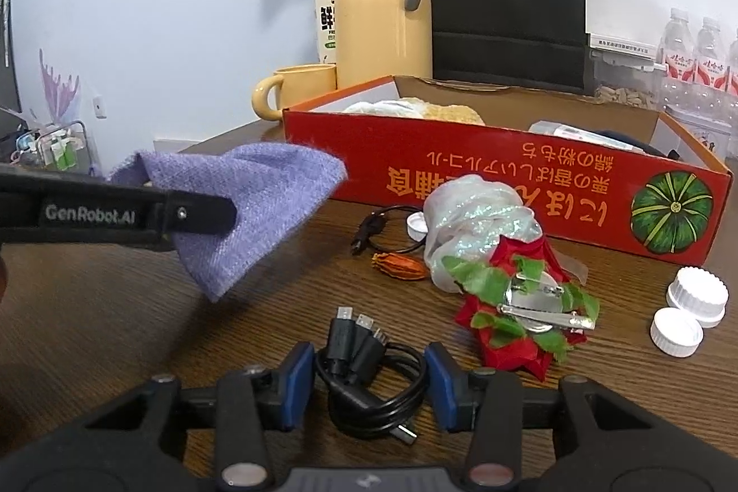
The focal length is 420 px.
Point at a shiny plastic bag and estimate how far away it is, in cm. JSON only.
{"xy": [470, 210], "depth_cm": 20.0}
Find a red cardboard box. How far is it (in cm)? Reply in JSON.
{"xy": [618, 200], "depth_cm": 23.1}
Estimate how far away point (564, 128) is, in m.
0.263
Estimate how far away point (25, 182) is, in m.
0.083
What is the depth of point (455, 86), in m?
0.453
